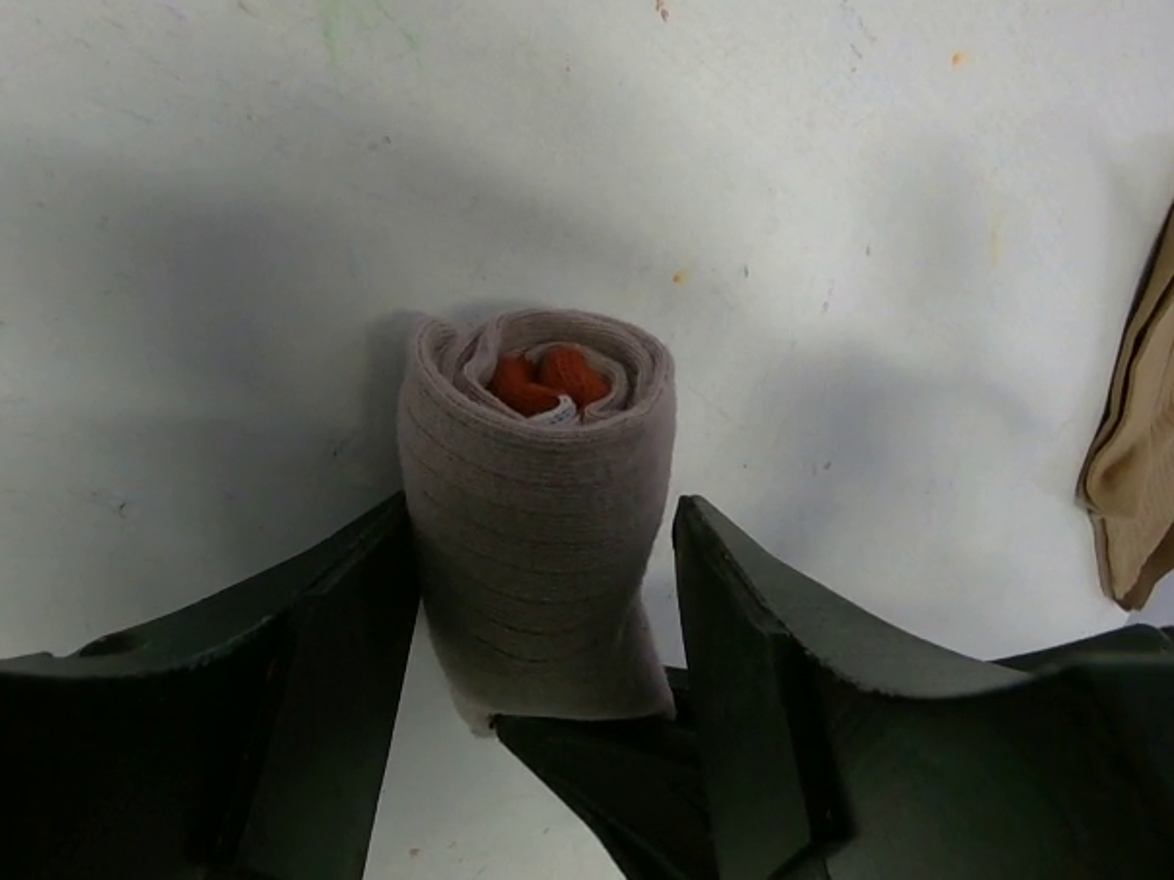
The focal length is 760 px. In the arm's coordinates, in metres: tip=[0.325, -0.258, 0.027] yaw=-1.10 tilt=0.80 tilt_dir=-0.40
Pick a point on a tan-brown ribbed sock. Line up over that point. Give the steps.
Tan-brown ribbed sock: at (1130, 480)
Going straight down, the gripper lands at: (546, 509)
Offset right in the image ≈ 0.364 m
Offset up in the image ≈ -0.103 m (measured parallel to the ground, though from here the point appears above the landing spot)
Image right, in the arm's axes = (cos(yaw), sin(yaw)) = (cos(-1.10), sin(-1.10)) = (0.454, -0.891)
Image up, in the arm's axes = (-sin(yaw), cos(yaw)) = (0.891, 0.454)
Move = offset right × image right + offset up × image up = 0.364 × (0.454, -0.891) + (-0.103) × (0.891, 0.454) = (0.073, -0.371) m
Target = tip + move = (0.325, -0.258) + (0.073, -0.371) = (0.398, -0.629) m
Distance to move = √(0.073² + (-0.371)²) = 0.378 m
Lined up already (within 0.02 m)? 0.378 ≥ 0.02, so no
